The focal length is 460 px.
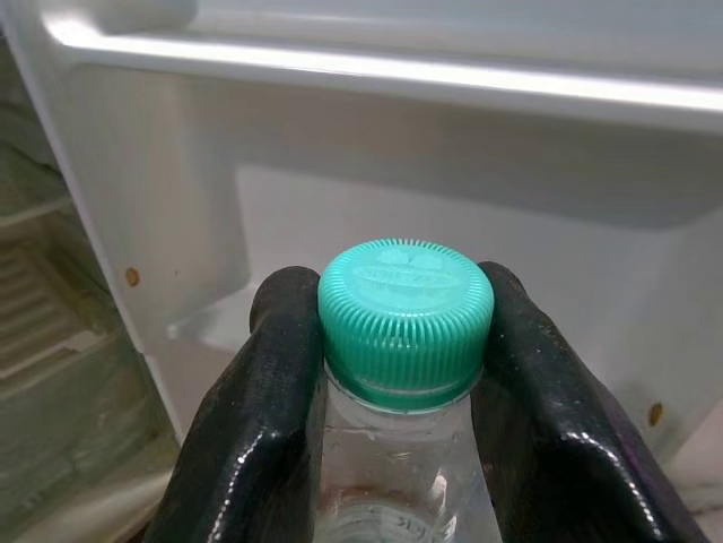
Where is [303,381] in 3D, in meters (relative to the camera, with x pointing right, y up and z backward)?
(-0.008, -0.016, -0.063)

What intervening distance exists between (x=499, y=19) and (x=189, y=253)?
0.252 metres

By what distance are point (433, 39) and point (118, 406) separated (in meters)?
0.599

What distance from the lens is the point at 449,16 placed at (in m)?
0.220

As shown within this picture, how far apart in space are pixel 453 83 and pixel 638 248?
124mm

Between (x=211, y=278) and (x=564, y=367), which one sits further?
(x=211, y=278)

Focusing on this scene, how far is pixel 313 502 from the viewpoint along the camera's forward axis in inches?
2.59

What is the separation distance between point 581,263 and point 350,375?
7.99 inches

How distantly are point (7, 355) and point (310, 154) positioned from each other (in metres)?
0.451

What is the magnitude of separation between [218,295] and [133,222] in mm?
90

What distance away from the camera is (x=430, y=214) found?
0.870 ft

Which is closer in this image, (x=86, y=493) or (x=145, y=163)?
(x=145, y=163)

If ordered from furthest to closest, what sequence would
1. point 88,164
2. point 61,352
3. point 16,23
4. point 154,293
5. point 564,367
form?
point 61,352
point 154,293
point 88,164
point 16,23
point 564,367

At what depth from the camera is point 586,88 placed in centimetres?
16.2

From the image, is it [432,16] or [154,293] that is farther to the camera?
[154,293]

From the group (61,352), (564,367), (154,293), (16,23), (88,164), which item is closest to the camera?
(564,367)

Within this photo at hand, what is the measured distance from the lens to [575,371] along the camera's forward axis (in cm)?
6.5

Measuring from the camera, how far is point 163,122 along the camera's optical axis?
11.22 inches

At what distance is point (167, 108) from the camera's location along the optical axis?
11.12 inches

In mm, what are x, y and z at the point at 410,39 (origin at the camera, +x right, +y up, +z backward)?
(24, 117, -232)

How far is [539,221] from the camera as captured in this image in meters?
0.238

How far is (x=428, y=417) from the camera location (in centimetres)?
8.1

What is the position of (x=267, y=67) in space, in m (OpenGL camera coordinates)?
(-0.043, 0.091, -0.206)
